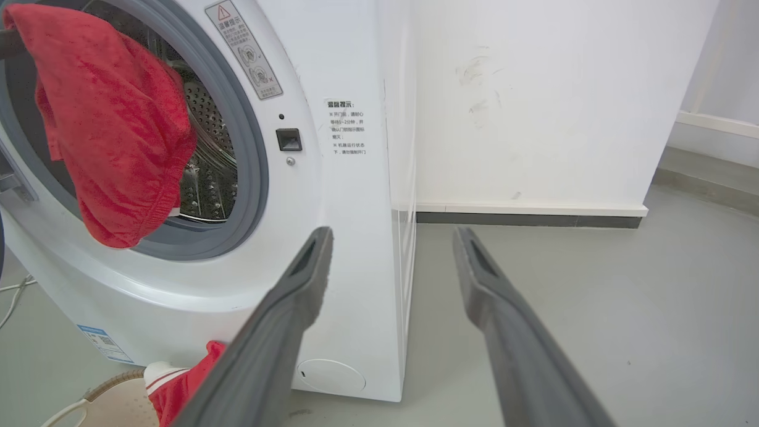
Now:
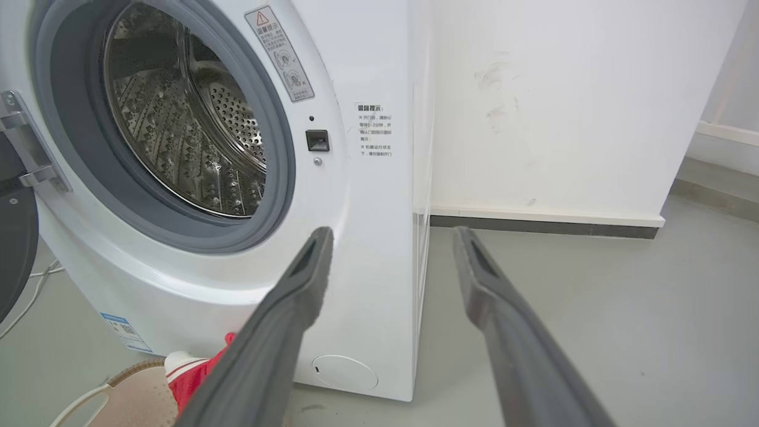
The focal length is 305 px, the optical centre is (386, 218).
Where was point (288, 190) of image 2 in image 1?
[262, 192]
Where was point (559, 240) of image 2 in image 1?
[545, 233]
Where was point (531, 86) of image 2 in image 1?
[512, 79]
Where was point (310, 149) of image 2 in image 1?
[282, 148]
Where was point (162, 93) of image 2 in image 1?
hidden
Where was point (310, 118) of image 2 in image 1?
[280, 116]
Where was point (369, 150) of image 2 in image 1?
[342, 148]
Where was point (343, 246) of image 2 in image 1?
hidden
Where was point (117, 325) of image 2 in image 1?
[95, 337]
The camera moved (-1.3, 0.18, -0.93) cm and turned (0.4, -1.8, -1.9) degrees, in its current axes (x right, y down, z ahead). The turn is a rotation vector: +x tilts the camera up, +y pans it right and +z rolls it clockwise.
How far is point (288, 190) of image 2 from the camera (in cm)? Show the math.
Same point in image 1: (262, 192)
Lens distortion: small
With the camera's turn undone = (262, 192) rotated by (-0.4, 1.8, 1.9) degrees = (274, 191)
Parallax in x = 274 - 288 = -14 px
Pixels from centre = 274 - 386 = -112 px
Depth = (focal length * move right - pixels from centre * move ahead) / parallax = (305 * (-1.3) - (-112) * (-0.93)) / (-14) = (-396.5 - 104.16) / (-14) = -500.66 / (-14) = 35.8 cm
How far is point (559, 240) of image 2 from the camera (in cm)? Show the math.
Same point in image 1: (545, 233)
Lens distortion: small
With the camera's turn undone = (545, 233) rotated by (-0.4, 1.8, 1.9) degrees = (557, 241)
Parallax in x = 557 - 559 = -2 px, too small to triangulate
Depth by eye ~ 92.7 cm
